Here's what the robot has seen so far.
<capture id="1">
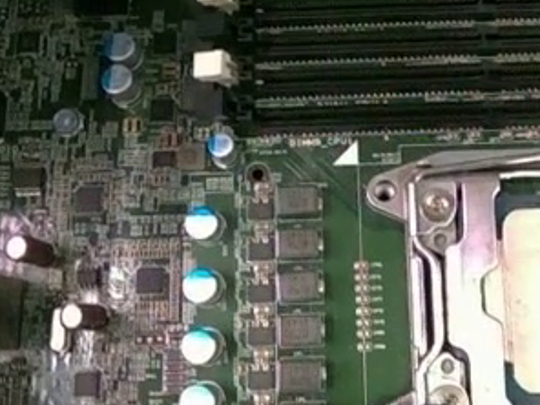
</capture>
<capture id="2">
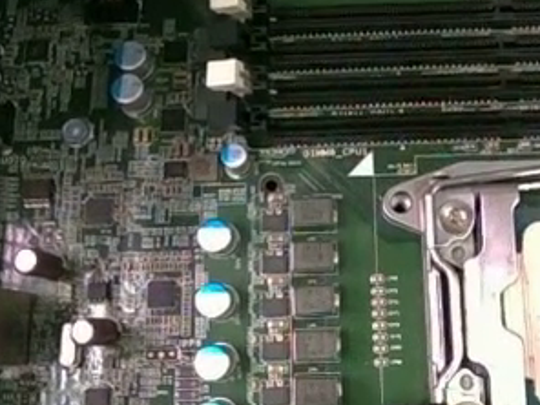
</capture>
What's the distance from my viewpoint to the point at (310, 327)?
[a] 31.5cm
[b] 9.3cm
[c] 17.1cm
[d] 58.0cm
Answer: [c] 17.1cm
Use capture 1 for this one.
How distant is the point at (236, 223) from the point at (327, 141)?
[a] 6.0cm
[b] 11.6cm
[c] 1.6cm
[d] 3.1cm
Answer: [d] 3.1cm
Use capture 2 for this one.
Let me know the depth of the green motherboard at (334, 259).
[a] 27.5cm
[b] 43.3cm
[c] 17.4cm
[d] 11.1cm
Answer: [c] 17.4cm
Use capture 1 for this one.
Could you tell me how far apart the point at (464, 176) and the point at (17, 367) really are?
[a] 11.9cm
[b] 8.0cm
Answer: [a] 11.9cm
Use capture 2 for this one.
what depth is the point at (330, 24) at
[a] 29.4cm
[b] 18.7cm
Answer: [b] 18.7cm
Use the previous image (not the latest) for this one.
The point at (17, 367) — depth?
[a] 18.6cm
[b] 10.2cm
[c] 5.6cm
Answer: [a] 18.6cm
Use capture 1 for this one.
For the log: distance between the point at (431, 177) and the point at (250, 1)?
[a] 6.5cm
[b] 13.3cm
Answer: [a] 6.5cm
